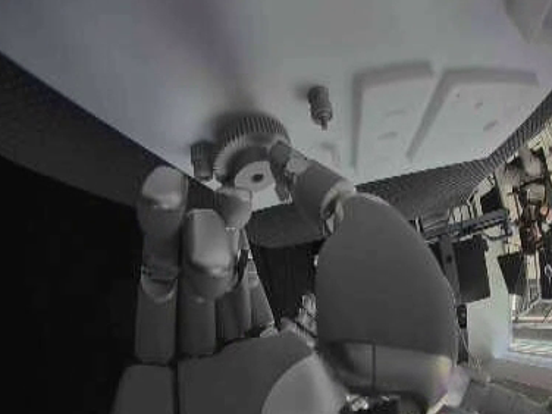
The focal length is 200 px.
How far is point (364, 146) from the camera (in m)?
0.160
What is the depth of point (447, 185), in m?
0.294
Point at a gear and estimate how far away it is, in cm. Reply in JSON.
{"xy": [247, 151], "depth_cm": 13.0}
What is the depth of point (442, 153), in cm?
18.0
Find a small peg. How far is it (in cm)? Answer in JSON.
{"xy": [320, 104], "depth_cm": 10.6}
